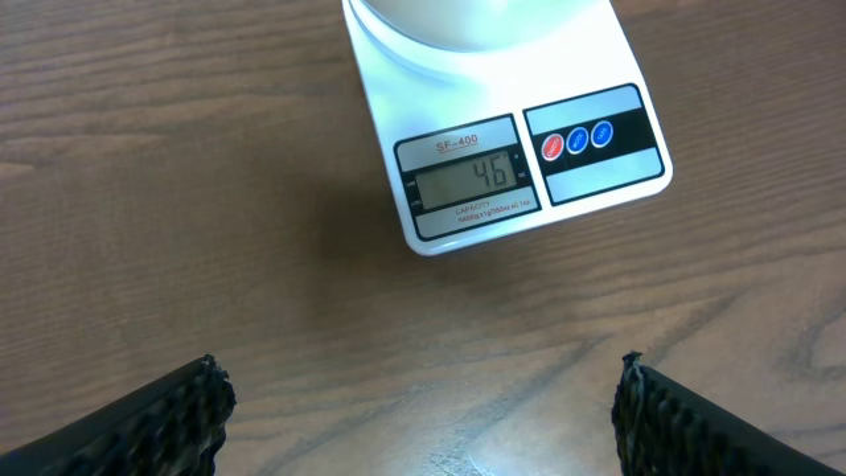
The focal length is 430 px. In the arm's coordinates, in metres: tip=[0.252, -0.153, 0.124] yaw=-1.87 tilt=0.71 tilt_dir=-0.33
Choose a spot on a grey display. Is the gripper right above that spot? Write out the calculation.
Grey display: at (480, 176)
Spot straight below the gripper: (417, 367)
Gap right in the image ≈ 0.031 m
Gap up in the image ≈ 0.099 m
Image right, in the arm's axes = (cos(yaw), sin(yaw)) = (cos(-1.87), sin(-1.87)) = (-0.295, -0.956)
Image up, in the arm's axes = (-sin(yaw), cos(yaw)) = (0.956, -0.295)
Move = gap right * image right + gap up * image up = 0.031 * (-0.295, -0.956) + 0.099 * (0.956, -0.295) = (0.085, -0.059) m
Target = tip + move = (0.252, -0.153) + (0.085, -0.059) = (0.337, -0.212) m
Distance to move = sqrt(0.085^2 + (-0.059)^2) = 0.103 m
Lined up (within 0.02 m)? 0.103 >= 0.02, so no
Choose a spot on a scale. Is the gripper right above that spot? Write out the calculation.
Scale: at (521, 138)
Spot straight below the gripper: (417, 367)
Gap right in the image ≈ 0.053 m
Gap up in the image ≈ 0.120 m
Image right, in the arm's axes = (cos(yaw), sin(yaw)) = (cos(-1.87), sin(-1.87)) = (-0.295, -0.956)
Image up, in the arm's axes = (-sin(yaw), cos(yaw)) = (0.956, -0.295)
Move = gap right * image right + gap up * image up = 0.053 * (-0.295, -0.956) + 0.120 * (0.956, -0.295) = (0.099, -0.086) m
Target = tip + move = (0.252, -0.153) + (0.099, -0.086) = (0.351, -0.239) m
Distance to move = sqrt(0.099^2 + (-0.086)^2) = 0.131 m
Lined up (within 0.02 m)? 0.131 >= 0.02, so no
